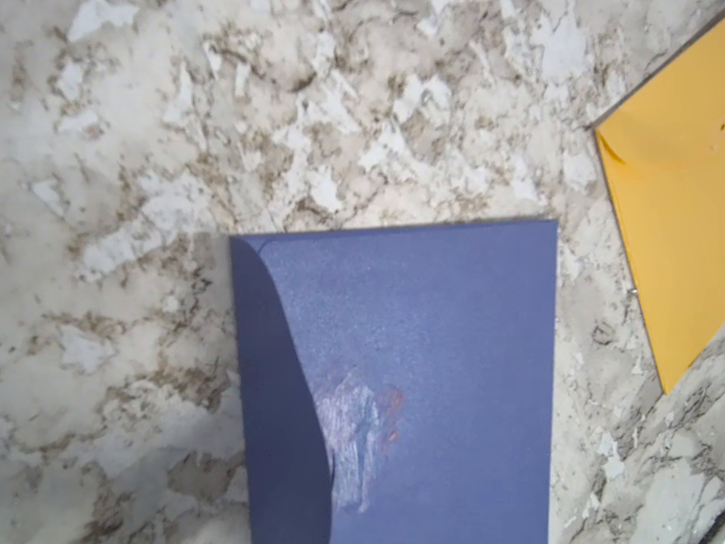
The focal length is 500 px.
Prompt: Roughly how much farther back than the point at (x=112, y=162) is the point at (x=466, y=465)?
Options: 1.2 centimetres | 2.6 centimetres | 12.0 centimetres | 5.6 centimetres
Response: 5.6 centimetres

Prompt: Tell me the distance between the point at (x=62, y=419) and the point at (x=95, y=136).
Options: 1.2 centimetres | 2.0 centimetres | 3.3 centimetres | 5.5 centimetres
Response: 5.5 centimetres

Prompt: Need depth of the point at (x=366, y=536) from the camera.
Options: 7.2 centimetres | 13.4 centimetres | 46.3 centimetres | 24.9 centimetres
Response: 13.4 centimetres

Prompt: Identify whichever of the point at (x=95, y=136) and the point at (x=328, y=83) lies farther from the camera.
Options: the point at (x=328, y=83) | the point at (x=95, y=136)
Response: the point at (x=328, y=83)

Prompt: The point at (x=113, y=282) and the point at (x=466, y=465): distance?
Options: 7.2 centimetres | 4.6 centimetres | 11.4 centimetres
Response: 11.4 centimetres

